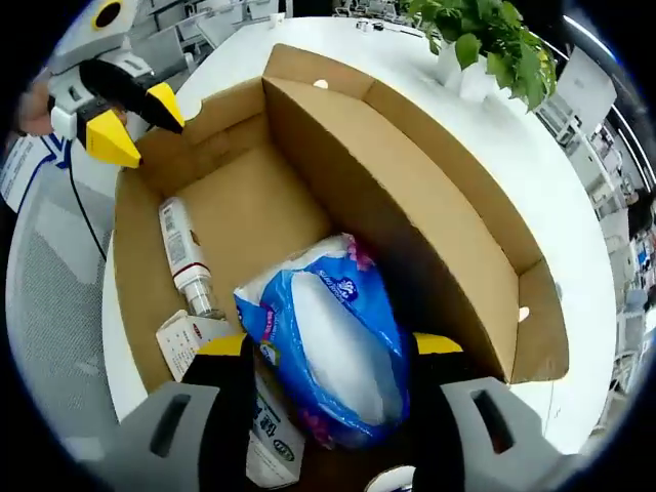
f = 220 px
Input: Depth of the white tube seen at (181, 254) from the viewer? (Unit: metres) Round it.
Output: About 0.14 metres.
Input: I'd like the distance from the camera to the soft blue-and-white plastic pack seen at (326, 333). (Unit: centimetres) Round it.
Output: About 11 centimetres.
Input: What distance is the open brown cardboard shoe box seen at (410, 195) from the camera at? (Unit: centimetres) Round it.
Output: About 11 centimetres.
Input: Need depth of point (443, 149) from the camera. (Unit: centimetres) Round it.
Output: About 19 centimetres.
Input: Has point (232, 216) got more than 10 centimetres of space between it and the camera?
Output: Yep.
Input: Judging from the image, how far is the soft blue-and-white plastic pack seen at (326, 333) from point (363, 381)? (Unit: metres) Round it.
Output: About 0.03 metres.
